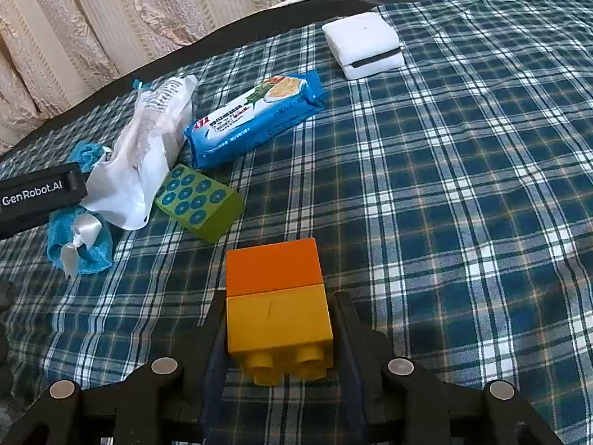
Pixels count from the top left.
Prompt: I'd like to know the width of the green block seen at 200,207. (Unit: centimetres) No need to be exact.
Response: Just about 3 centimeters.

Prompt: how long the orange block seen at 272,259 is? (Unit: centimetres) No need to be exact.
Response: 3 centimeters end to end.

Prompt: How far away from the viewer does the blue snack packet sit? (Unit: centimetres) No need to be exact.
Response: That's 20 centimeters.

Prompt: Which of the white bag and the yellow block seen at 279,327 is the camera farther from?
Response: The white bag lies farther out.

